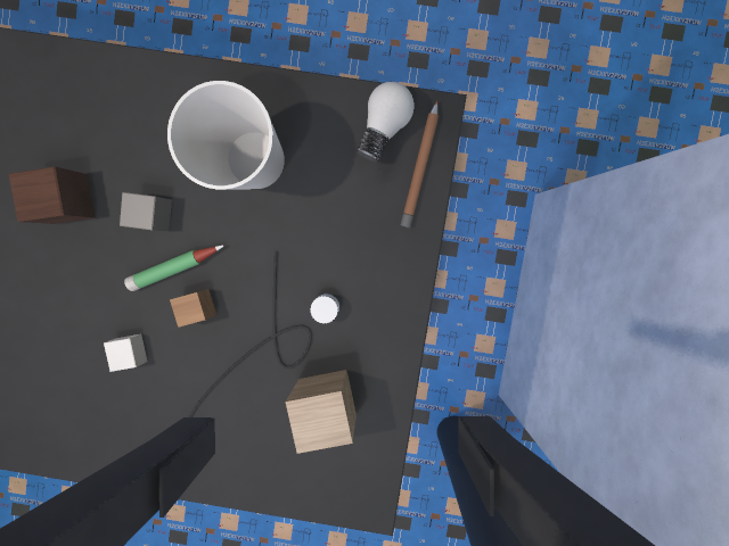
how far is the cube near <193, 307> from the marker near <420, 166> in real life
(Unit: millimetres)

284 millimetres

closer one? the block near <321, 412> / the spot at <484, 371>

The block near <321, 412>

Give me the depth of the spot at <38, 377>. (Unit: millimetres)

478 millimetres

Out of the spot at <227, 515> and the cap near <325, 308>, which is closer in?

The cap near <325, 308>

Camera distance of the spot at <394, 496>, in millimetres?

474 millimetres

